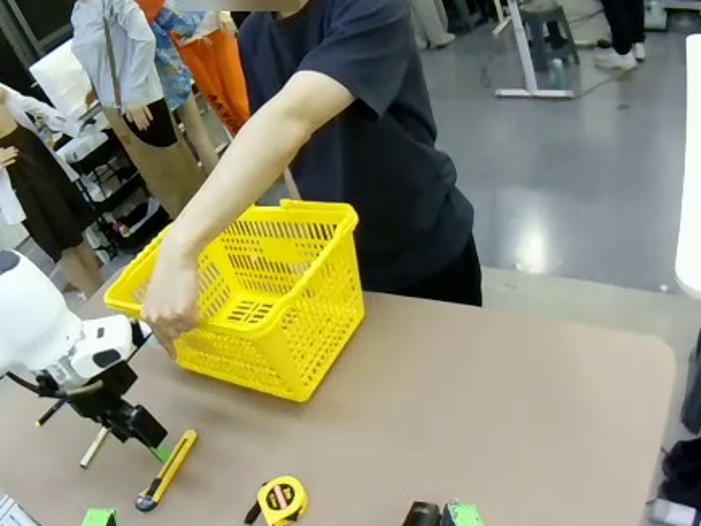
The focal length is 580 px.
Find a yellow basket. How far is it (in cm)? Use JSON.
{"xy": [281, 307], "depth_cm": 69.4}
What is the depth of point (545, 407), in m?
0.67
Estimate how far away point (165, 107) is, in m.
2.15
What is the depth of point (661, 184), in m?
2.18
